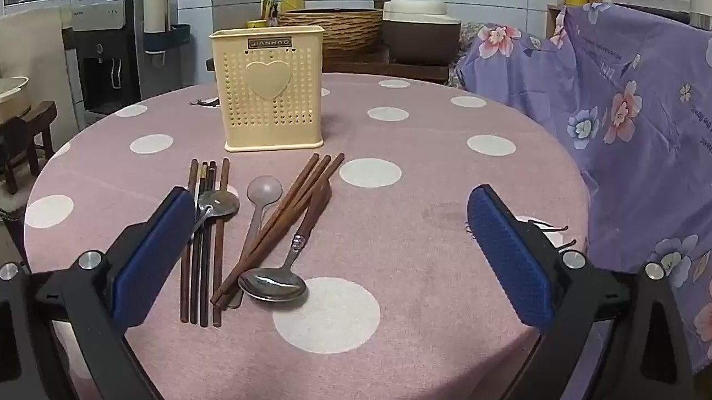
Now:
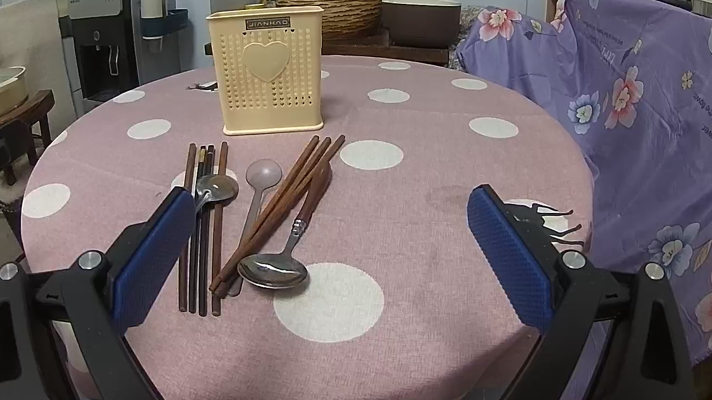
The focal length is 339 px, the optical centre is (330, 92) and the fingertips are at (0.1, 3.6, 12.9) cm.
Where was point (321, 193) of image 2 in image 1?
[320, 210]
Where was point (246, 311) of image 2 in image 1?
[247, 322]
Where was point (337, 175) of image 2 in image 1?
[336, 192]
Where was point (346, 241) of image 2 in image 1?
[345, 256]
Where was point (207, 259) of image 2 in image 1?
[209, 273]
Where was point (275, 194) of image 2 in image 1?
[276, 210]
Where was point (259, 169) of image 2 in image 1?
[260, 185]
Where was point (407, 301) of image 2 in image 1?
[403, 314]
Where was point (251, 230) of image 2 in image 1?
[251, 245]
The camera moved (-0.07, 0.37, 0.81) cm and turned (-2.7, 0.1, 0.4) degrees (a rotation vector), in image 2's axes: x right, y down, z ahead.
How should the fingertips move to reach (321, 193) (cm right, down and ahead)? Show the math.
Match in image 1: (320, 210)
Lens distortion: small
With the camera's turn undone = (320, 210) rotated by (2.7, -0.1, -0.4) degrees = (320, 192)
Disparity in x = 320 - 321 = -1 px, too small to triangulate
Depth ≈ 30.8 cm
Right of the camera ≈ -0.9 cm
Down from the camera ≈ 9.5 cm
Offset = (right, down, depth) - fingertips = (-0.9, 9.5, 30.8) - (0.1, 3.6, 12.9) = (-1.0, 5.9, 17.9) cm
Is that point where the fingertips would close? no
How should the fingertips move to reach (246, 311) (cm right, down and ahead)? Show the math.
Match in image 1: (247, 322)
Lens distortion: too large to triangulate
Depth ≈ 18.0 cm
Right of the camera ≈ -5.4 cm
Down from the camera ≈ 14.1 cm
Offset = (right, down, depth) - fingertips = (-5.4, 14.1, 18.0) - (0.1, 3.6, 12.9) = (-5.5, 10.5, 5.1) cm
Is that point where the fingertips would close? no
